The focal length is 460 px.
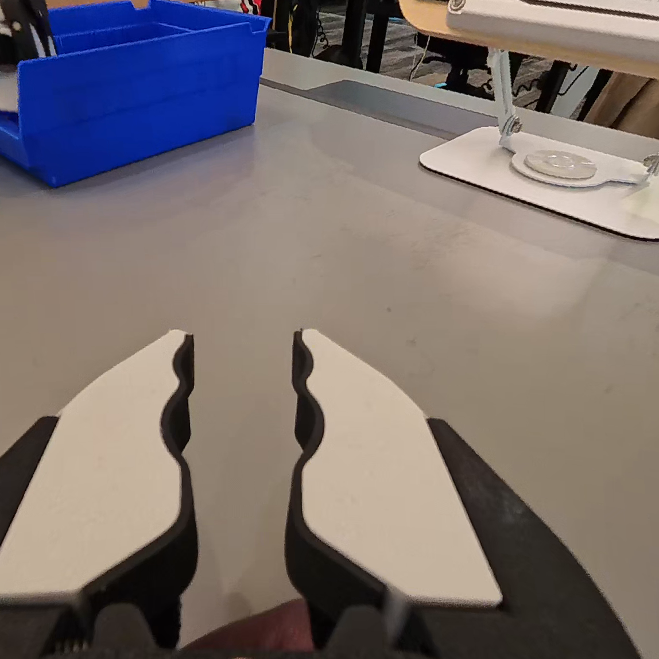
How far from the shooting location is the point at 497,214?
0.444 meters

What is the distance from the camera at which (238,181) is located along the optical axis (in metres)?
0.447

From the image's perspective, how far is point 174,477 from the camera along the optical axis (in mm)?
74

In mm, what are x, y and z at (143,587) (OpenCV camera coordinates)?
(-28, 38, 61)

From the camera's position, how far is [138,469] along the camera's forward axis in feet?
0.243

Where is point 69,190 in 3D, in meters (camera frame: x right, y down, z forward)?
(-0.242, -0.126, 0.401)

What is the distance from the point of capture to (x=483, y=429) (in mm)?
249

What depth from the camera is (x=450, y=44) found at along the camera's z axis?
2.663 metres

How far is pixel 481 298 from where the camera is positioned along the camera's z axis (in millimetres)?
340

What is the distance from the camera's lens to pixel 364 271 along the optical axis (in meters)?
0.351

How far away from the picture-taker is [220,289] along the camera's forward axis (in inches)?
12.26

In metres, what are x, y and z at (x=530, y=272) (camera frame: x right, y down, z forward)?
(0.138, -0.037, 0.373)
